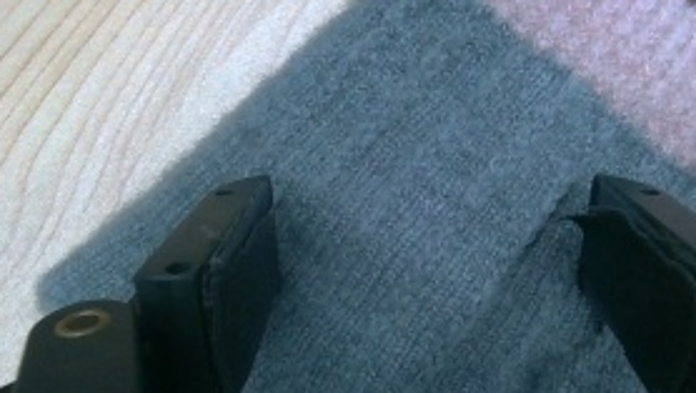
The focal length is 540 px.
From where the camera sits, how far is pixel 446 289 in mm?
99

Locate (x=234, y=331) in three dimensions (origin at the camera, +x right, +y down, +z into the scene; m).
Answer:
(-0.015, 0.018, 0.074)

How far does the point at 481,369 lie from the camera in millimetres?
96

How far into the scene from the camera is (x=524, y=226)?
0.103m

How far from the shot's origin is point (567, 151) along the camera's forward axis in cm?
11.0

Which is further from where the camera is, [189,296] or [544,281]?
[544,281]

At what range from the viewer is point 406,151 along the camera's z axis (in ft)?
0.356

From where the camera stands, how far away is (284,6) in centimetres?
13.2

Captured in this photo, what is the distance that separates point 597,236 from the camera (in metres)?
0.092

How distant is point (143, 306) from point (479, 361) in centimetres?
5.9

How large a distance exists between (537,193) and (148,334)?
75 mm

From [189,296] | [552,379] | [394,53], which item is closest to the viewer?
[189,296]

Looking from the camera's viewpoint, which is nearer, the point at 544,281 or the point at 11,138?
the point at 544,281

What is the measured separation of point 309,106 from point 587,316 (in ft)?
0.226

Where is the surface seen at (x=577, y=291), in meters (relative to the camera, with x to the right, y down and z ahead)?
(0.044, 0.018, 0.099)

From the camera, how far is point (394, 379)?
0.095 metres

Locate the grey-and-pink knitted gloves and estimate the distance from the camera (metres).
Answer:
[454, 176], 0.106 metres

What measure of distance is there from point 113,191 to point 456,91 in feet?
0.253
